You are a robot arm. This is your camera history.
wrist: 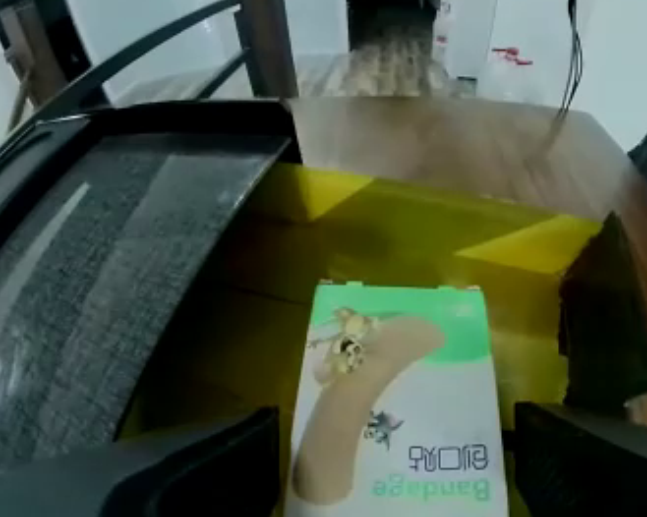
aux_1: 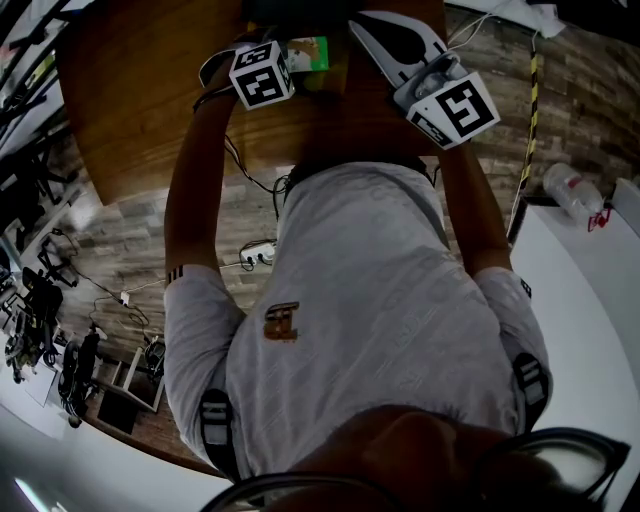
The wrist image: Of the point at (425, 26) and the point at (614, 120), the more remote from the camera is the point at (425, 26).
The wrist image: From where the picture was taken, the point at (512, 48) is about 1.18 m away.
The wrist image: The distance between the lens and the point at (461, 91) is 2.09 m.
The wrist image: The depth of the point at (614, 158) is 0.19 m.
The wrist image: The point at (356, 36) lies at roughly 3.35 m from the camera.
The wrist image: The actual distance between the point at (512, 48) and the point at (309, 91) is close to 1.71 m.
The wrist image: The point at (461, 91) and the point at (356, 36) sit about 2.07 m from each other.
